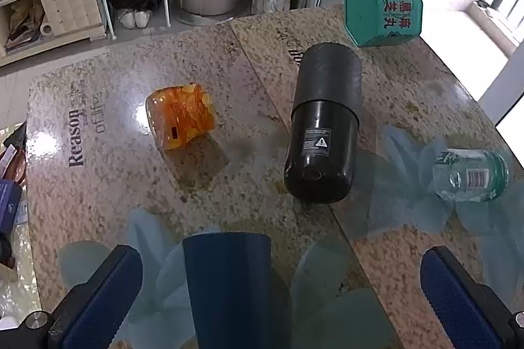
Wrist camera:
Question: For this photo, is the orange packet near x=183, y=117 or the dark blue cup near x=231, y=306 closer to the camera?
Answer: dark blue cup

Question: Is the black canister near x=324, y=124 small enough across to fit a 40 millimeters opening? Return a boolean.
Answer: false

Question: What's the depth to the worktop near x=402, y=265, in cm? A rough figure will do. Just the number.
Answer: 33

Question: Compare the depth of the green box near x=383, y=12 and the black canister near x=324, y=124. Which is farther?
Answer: green box

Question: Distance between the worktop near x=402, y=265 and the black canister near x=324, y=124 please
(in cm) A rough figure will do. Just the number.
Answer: 17

